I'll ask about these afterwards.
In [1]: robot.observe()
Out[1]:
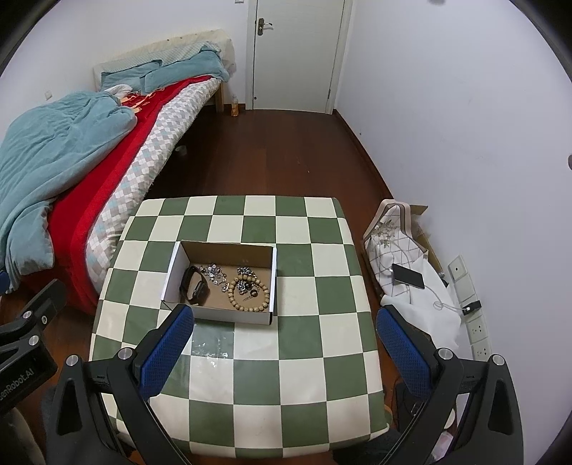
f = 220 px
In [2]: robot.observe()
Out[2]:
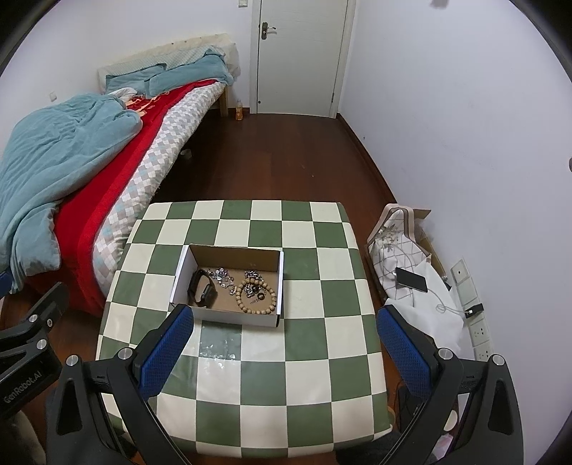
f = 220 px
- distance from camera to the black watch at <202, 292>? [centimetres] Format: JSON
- {"answer_cm": 40.8}
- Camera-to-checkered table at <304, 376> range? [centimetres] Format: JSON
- {"answer_cm": 32.9}
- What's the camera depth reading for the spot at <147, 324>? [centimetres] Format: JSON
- {"answer_cm": 35.3}
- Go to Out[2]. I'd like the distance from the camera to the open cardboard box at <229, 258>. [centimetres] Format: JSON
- {"answer_cm": 41.8}
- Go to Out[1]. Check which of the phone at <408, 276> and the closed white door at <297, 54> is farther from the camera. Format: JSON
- {"answer": "closed white door"}
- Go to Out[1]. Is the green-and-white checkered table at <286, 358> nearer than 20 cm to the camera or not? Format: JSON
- {"answer": false}
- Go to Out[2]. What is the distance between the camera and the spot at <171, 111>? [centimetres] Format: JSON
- {"answer_cm": 94.0}
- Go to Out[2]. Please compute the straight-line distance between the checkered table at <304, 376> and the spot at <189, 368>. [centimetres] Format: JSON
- {"answer_cm": 20.2}
